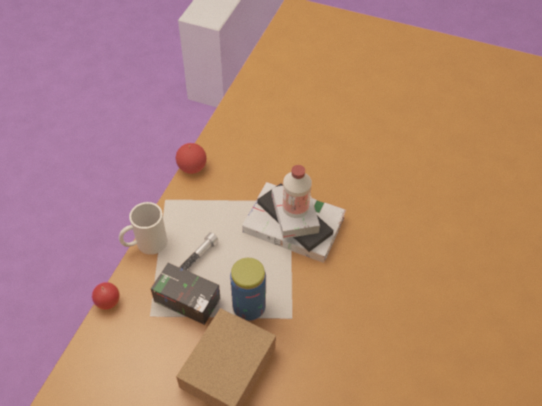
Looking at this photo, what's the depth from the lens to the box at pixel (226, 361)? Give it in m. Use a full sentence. The camera sees the box at pixel (226, 361) at a depth of 1.27 m.
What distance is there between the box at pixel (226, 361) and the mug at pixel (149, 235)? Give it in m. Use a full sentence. The real-world distance between the box at pixel (226, 361) and the mug at pixel (149, 235) is approximately 0.34 m.
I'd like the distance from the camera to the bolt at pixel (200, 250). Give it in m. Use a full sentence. The bolt at pixel (200, 250) is at a depth of 1.47 m.
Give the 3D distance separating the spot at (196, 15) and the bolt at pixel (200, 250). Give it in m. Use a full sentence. The spot at (196, 15) and the bolt at pixel (200, 250) are 1.21 m apart.
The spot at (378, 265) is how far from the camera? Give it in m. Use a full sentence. The spot at (378, 265) sits 1.48 m from the camera.
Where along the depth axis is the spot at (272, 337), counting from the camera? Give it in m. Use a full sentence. Relative to the camera, the spot at (272, 337) sits at a depth of 1.30 m.
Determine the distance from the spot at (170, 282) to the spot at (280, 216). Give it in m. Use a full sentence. The spot at (280, 216) lies at a distance from the spot at (170, 282) of about 0.29 m.
